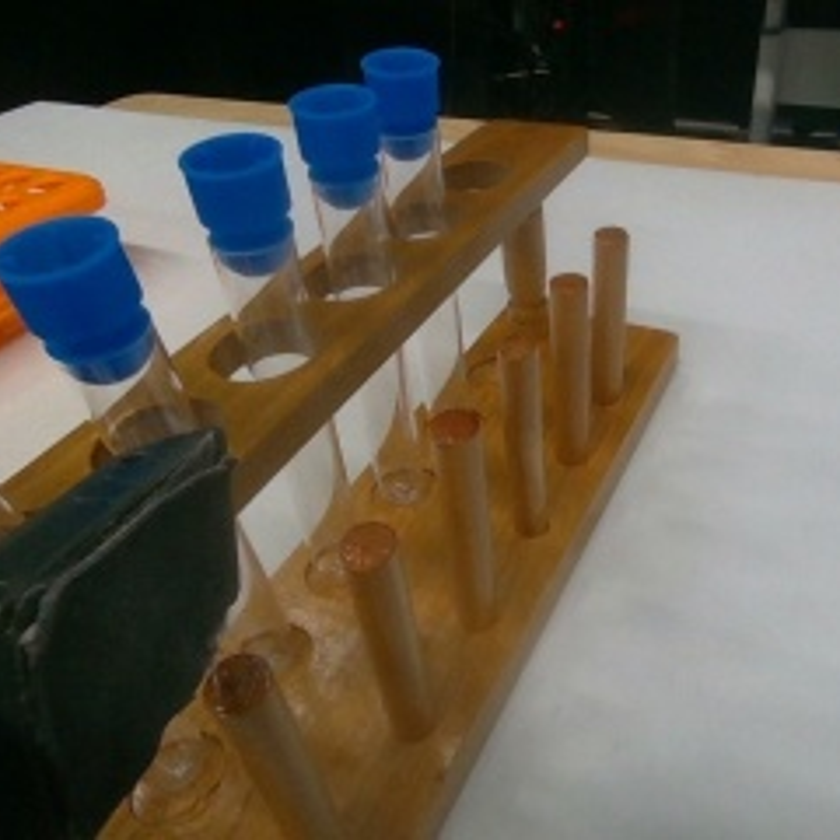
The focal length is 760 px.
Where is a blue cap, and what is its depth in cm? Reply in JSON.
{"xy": [64, 271], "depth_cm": 9.5}
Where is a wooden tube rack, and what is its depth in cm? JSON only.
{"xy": [393, 778], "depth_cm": 15.4}
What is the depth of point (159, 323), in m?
0.333
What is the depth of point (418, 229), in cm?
18.1
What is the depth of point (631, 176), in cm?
41.9
